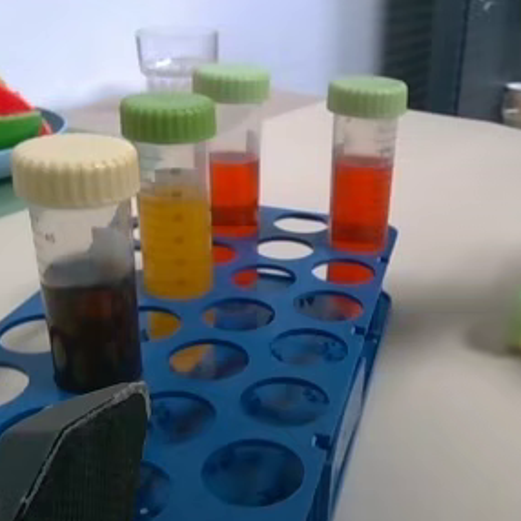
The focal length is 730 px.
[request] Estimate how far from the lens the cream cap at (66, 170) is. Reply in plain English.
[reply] Somewhere near 19.2 centimeters.
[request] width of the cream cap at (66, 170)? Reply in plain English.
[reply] Around 3.3 centimeters, I'd say.
